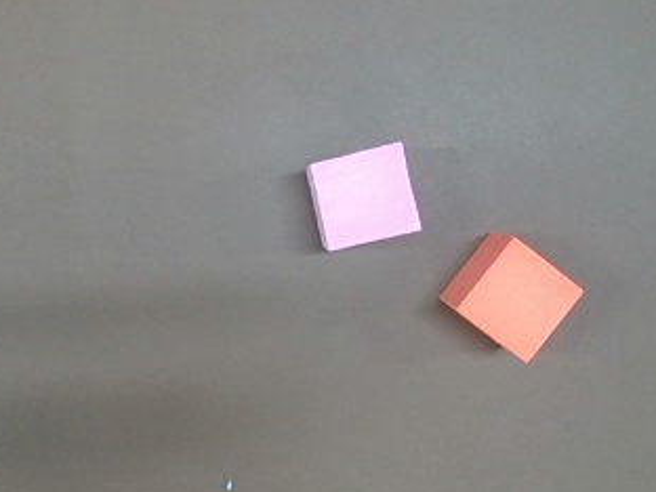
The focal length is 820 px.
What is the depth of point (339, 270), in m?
0.598
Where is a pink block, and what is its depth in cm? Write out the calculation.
Location: (360, 190)
Opposite edges: (316, 207), (410, 186)
Apparent size = √((410 - 316)² + (207 - 186)²) = 96 px
Actual size ≈ 6.4 cm
Distance = focal length × actual size / apparent size = 820 × 6.4 / 96 = 54.7 cm
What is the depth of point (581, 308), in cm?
59.2
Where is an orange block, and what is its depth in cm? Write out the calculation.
Location: (505, 291)
Opposite edges: (469, 261), (554, 327)
Apparent size = √((554 - 469)² + (327 - 261)²) = 108 px
Actual size ≈ 7.0 cm
Distance = focal length × actual size / apparent size = 820 × 7.0 / 108 = 53.1 cm
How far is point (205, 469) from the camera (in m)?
0.609
